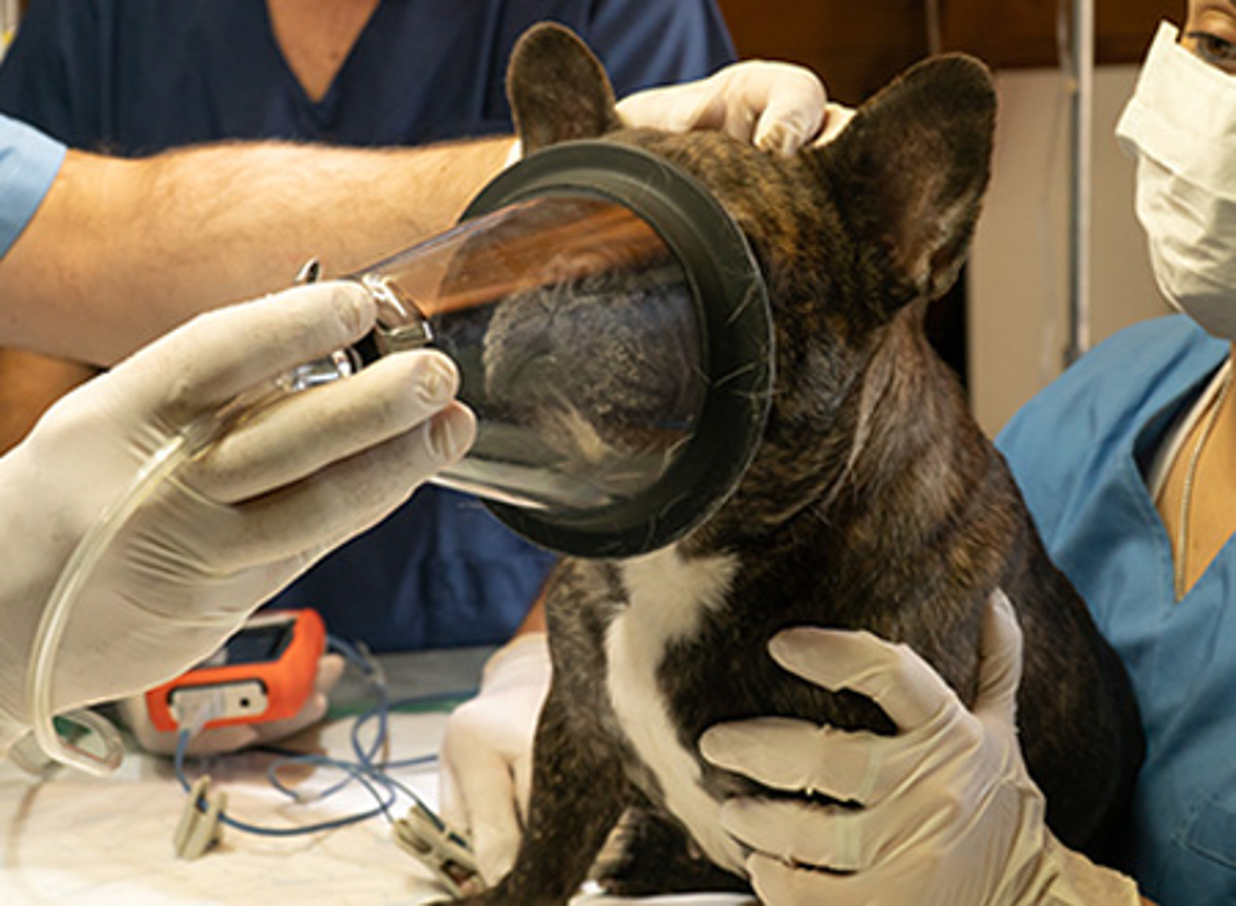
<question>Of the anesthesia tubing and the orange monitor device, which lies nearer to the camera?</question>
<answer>The anesthesia tubing is closest.</answer>
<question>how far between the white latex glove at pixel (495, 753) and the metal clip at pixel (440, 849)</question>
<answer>roughly 0.05 metres</answer>
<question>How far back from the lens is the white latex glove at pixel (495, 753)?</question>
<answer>Approximately 0.96 metres.</answer>
